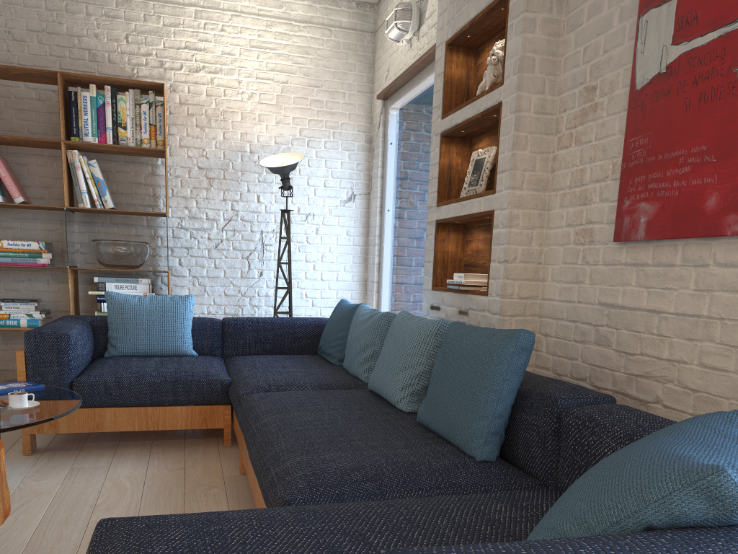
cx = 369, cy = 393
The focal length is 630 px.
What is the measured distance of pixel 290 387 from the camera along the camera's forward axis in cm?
310

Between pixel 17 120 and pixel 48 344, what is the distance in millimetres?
2316

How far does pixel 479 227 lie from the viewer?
326cm

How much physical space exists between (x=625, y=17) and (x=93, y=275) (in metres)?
3.96

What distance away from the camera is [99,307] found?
450 cm

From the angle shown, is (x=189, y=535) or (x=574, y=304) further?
(x=574, y=304)

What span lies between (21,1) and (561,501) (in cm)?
506

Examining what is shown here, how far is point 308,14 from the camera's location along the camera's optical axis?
15.7ft

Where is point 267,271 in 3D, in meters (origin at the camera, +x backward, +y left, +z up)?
(-5.09, 0.83, 0.99)

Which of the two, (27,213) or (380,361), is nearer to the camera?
(380,361)

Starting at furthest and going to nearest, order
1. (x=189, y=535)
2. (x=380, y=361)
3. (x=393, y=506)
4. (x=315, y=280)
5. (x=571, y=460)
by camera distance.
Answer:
(x=315, y=280)
(x=380, y=361)
(x=571, y=460)
(x=393, y=506)
(x=189, y=535)

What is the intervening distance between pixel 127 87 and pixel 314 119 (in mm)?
1381

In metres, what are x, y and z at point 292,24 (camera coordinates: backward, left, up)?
(-4.78, 0.58, 2.82)

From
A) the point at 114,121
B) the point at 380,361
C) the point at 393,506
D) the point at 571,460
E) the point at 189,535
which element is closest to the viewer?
the point at 189,535

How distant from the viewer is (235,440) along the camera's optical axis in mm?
3613

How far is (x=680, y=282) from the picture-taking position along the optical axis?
1.94 metres

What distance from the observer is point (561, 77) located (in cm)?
253

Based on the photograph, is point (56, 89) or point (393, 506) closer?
point (393, 506)

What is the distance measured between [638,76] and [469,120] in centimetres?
102

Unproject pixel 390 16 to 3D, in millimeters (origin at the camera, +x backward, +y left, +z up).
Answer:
(-4076, -143, 2450)

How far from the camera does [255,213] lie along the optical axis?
16.3 ft

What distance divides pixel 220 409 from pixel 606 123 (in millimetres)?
2280

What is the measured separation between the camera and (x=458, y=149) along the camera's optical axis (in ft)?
10.9
